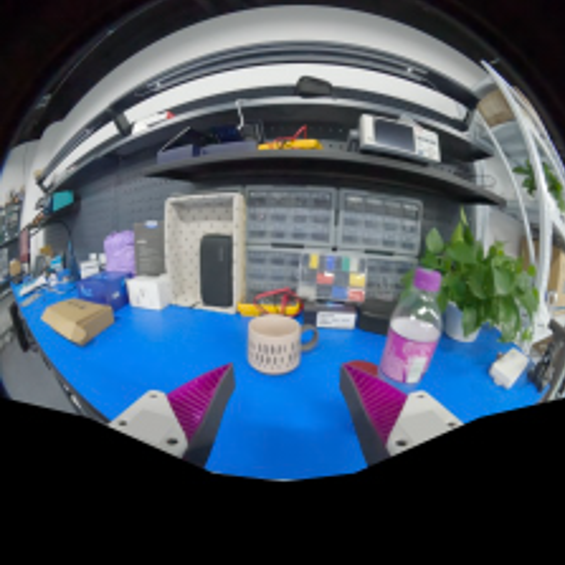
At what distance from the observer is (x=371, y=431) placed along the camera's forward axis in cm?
7.8

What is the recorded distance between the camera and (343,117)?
0.566 m

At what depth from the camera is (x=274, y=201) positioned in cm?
63.2

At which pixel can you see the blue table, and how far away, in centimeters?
[279, 424], 27.4 centimeters

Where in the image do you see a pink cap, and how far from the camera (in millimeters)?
[426, 279], 180 millimeters

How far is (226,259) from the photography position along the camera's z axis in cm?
60.7

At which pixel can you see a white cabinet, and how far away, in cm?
(188, 254), 70.3 cm

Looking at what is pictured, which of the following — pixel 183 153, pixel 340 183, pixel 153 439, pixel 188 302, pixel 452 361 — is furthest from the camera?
pixel 340 183

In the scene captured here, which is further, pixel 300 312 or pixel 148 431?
pixel 300 312

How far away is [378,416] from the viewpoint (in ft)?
0.285

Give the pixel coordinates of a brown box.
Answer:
[79, 320]

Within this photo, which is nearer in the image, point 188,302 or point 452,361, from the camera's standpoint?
point 452,361

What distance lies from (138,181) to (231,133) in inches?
22.58

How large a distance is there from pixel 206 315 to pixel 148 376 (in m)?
0.302

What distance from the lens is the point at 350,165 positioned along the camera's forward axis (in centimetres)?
52.9

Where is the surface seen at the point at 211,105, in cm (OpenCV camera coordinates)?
(-26.9, -66.3, 59.2)

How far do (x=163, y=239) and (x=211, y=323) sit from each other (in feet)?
1.177

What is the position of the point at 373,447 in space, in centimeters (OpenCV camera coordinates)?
(4.0, 7.3, 7.0)

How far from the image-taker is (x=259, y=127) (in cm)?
59.4

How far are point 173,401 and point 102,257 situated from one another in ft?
4.323

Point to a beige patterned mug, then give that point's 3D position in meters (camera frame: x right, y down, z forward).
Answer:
(274, 343), at (-0.013, 0.100, 0.357)

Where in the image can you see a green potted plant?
[477,282]

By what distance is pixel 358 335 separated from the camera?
0.536m
